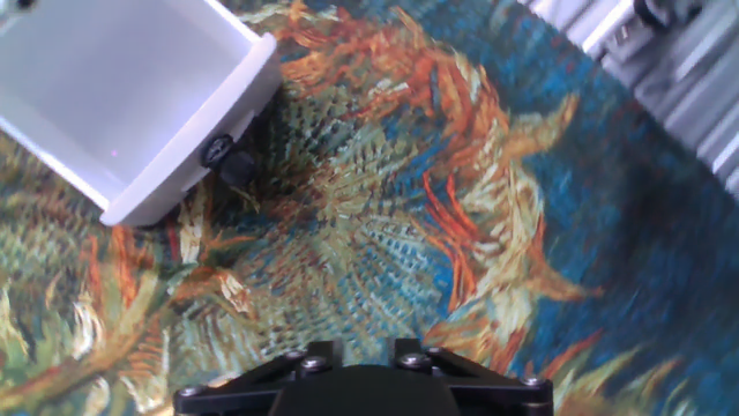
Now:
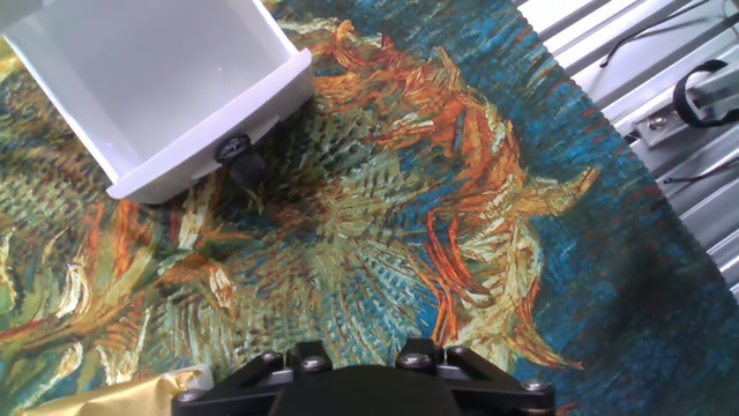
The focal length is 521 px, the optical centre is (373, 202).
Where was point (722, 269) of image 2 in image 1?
[715, 167]
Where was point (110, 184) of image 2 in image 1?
[101, 212]
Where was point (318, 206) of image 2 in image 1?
[313, 192]
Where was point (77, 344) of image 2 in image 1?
[101, 380]
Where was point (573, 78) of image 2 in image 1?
[533, 10]
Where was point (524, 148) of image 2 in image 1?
[502, 90]
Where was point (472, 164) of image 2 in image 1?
[455, 117]
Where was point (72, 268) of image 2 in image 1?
[79, 307]
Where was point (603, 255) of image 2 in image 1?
[599, 180]
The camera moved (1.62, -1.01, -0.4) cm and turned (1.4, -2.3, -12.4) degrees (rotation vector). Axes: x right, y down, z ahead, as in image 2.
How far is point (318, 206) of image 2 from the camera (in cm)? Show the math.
Match in image 1: (313, 192)
Lens distortion: small
Corrected for the turn = (313, 192) rotated by (-1.4, 2.3, 12.4) degrees = (336, 194)
Disparity in x = 336 - 318 = 18 px
Pixels from centre = 336 - 373 = -37 px
Depth = (focal length × move right - pixels from centre × move ahead) / disparity = (521 × 1.62 - (-37) × (-0.4)) / 18 = (844.02 - 14.8) / 18 = 829.22 / 18 = 46.1 cm
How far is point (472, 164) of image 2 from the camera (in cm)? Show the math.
Match in image 1: (455, 117)
Lens distortion: small
Corrected for the turn = (455, 117) rotated by (-1.4, 2.3, 12.4) degrees = (491, 151)
Disparity in x = 491 - 472 = 19 px
Pixels from centre = 491 - 373 = 118 px
Depth = (focal length × move right - pixels from centre × move ahead) / disparity = (521 × 1.62 - 118 × (-0.4)) / 19 = (844.02 - (-47.2)) / 19 = 891.22 / 19 = 46.9 cm
